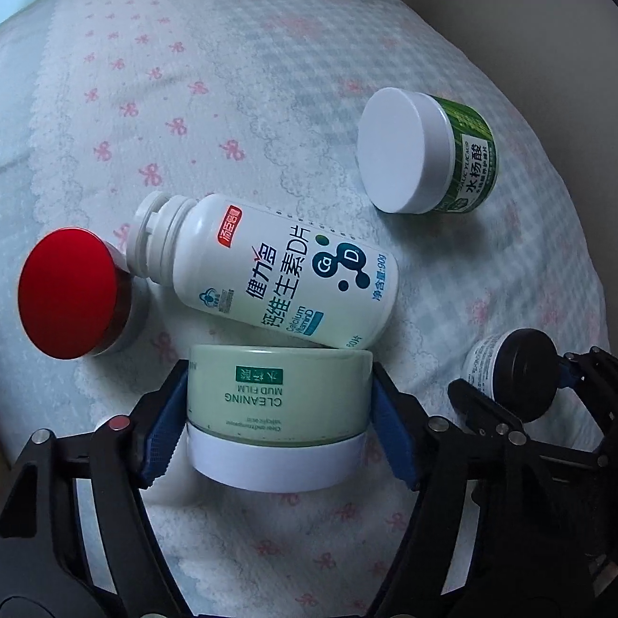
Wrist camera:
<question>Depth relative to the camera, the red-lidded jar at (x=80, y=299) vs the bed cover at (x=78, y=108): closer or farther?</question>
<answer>closer</answer>
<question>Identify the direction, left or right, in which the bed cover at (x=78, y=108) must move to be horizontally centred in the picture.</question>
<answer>right</answer>
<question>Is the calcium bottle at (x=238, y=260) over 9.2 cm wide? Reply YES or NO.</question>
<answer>NO</answer>
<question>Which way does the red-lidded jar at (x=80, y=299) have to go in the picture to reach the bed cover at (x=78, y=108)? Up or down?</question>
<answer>up</answer>
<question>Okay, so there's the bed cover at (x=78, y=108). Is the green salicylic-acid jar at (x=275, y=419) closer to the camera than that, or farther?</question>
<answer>closer</answer>
